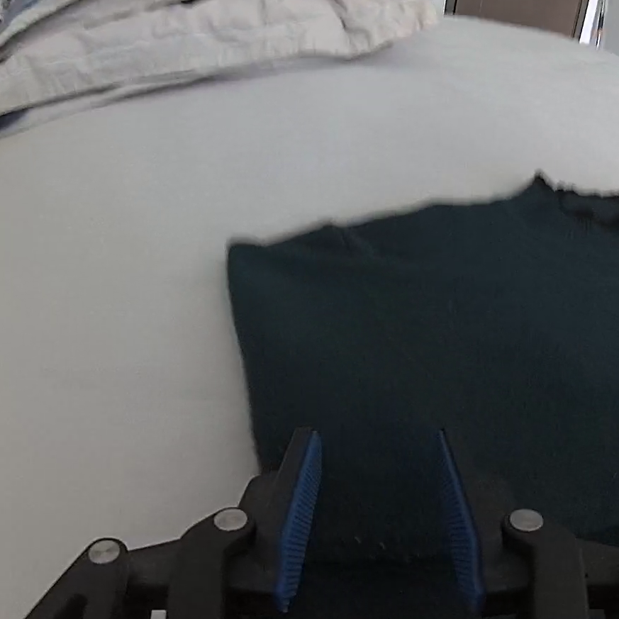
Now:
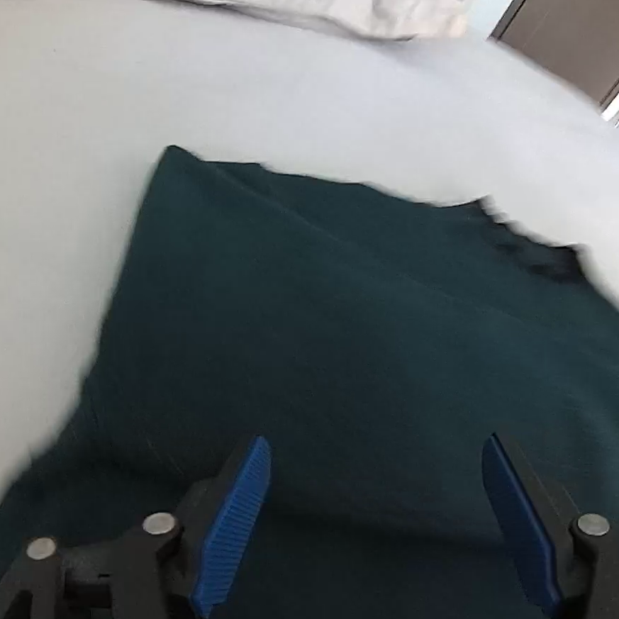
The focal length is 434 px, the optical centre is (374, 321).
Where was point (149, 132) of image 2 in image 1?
[201, 229]
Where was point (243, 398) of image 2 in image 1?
[430, 459]
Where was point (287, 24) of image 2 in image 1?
[270, 74]
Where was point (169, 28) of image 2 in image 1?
[161, 119]
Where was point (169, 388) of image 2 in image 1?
[356, 478]
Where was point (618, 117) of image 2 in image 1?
[594, 40]
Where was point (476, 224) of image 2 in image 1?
[550, 201]
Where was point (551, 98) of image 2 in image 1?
[536, 50]
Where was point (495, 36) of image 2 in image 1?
[450, 11]
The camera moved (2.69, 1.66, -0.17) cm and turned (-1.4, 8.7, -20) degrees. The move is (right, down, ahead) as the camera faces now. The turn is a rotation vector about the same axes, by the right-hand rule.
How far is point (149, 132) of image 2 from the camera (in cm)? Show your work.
Match in image 1: (201, 229)
Lens distortion: too large to triangulate
Depth by eye ≈ 22.3 cm
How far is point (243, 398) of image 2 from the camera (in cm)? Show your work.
Match in image 1: (430, 459)
Lens distortion: too large to triangulate
Depth by eye ≈ 14.4 cm
